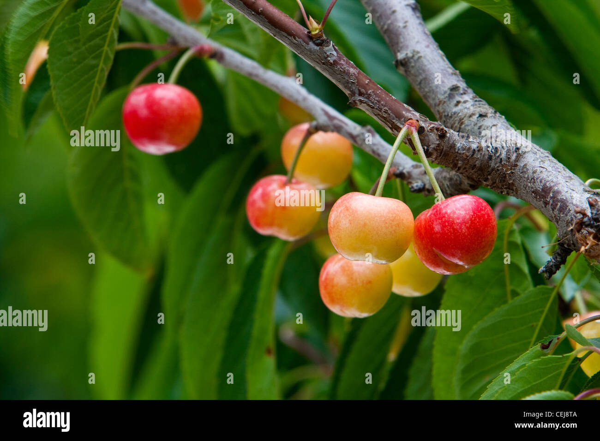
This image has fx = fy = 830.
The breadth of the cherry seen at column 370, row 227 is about 2 cm.
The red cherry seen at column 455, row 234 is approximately 2 cm in width.
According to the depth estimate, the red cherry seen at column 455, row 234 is 21 cm from the camera.
